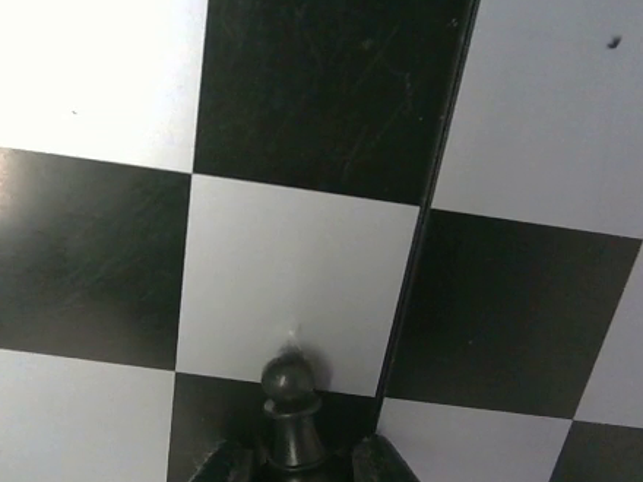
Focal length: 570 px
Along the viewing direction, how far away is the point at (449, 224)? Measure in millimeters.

81 millimetres, roughly.

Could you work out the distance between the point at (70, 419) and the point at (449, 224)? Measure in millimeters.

Roughly 66 millimetres.

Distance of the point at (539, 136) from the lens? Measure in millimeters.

It's 78 millimetres away.

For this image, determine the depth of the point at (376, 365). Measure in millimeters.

Roughly 88 millimetres.

